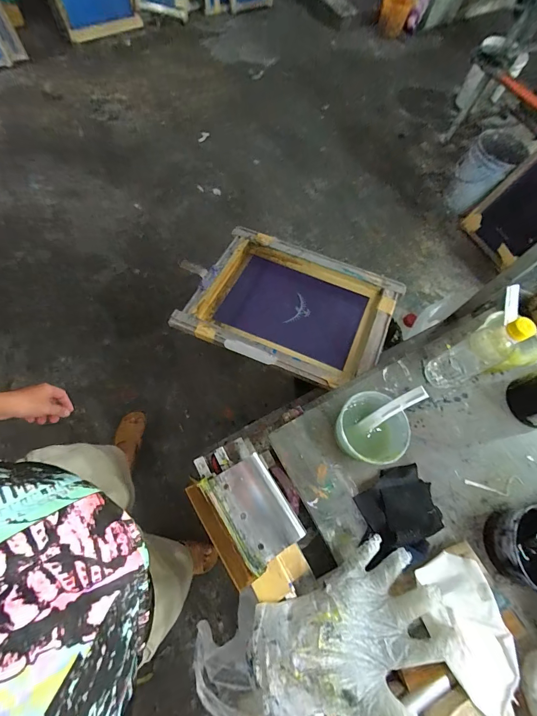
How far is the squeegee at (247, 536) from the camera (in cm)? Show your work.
Endpoints: (223, 472), (287, 595)
Physical size: about 20.5 cm
Size in the image = sqrt((287 - 223)^2 + (595 - 472)^2) = 139 px
Focal length: about 330 px
Distance = focal length * physical size / size in the image = 330 * 20.5 / 139 = 48.7 cm
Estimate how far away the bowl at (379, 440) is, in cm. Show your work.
Endpoints: (335, 428), (410, 428)
Physical size: about 12.9 cm
Size in the image = 410 - 335 = 75 px
Distance = focal length * physical size / size in the image = 330 * 12.9 / 75 = 56.8 cm
